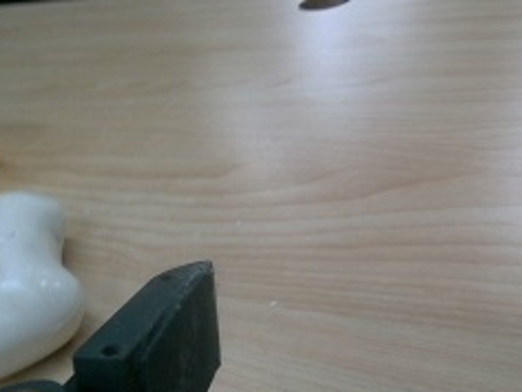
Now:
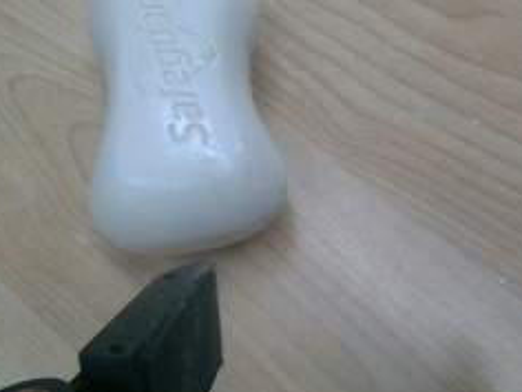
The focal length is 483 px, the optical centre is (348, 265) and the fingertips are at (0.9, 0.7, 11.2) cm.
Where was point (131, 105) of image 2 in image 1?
out of view
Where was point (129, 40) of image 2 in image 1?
out of view
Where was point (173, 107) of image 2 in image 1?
out of view
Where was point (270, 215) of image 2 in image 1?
[68, 315]
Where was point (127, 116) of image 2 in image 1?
out of view
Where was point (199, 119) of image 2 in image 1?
out of view
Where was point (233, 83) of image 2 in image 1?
[31, 246]
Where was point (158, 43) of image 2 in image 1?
out of view
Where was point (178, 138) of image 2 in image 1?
out of view
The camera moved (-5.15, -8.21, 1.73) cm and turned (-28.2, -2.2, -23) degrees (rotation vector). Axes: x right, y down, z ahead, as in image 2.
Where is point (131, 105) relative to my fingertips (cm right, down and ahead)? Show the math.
In image 1: out of view, so can't triangulate
Estimated depth ≈ 12.1 cm
Right of the camera = (x - centre x) × depth / focal length = (131 - 348) × 12.1 / 483 = -5.4 cm
Down from the camera = (y - centre y) × depth / focal length = (105 - 265) × 12.1 / 483 = -4.0 cm
Offset = (right, down, depth) - fingertips = (-5.4, -4.0, 12.1) - (0.9, 0.7, 11.2) = (-6.3, -4.7, 0.9) cm
Between the fingers? no
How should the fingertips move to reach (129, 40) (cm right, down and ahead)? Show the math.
In image 1: out of view, so can't triangulate
Estimated depth ≈ 12.7 cm
Right of the camera = (x - centre x) × depth / focal length = (129 - 348) × 12.7 / 483 = -5.8 cm
Down from the camera = (y - centre y) × depth / focal length = (40 - 265) × 12.7 / 483 = -5.9 cm
Offset = (right, down, depth) - fingertips = (-5.8, -5.9, 12.7) - (0.9, 0.7, 11.2) = (-6.7, -6.6, 1.5) cm
Between the fingers? no
